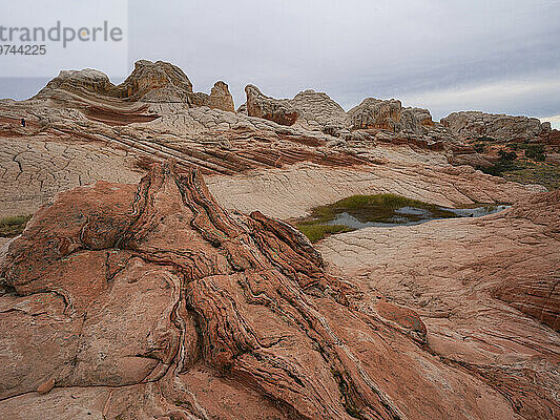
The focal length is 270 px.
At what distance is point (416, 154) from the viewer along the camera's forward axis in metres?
38.2

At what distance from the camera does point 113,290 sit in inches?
154

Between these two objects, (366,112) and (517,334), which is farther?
(366,112)

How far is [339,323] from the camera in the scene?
452 centimetres

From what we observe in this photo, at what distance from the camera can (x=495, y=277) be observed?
295 inches

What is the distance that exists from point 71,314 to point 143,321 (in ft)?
3.14

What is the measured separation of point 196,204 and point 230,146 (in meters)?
22.1

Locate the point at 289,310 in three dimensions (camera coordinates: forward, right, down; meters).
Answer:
(4.14, 0.15, 1.54)

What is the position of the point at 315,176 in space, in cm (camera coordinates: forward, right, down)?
(2553, 341, -316)

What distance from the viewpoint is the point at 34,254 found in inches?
163

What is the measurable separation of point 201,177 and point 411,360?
5608 mm

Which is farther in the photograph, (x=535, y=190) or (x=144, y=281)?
(x=535, y=190)

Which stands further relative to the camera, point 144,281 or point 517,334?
point 517,334

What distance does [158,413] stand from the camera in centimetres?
255

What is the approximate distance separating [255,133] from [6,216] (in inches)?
842

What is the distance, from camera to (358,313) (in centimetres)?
513

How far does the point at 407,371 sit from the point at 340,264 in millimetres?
7555

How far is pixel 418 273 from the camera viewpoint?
8972mm

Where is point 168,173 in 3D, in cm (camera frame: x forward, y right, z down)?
(647, -265, -87)

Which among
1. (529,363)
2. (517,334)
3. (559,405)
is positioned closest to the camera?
(559,405)

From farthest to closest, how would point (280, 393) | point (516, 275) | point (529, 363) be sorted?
point (516, 275)
point (529, 363)
point (280, 393)

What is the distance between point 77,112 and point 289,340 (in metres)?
35.0

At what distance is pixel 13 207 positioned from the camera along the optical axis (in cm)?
1414
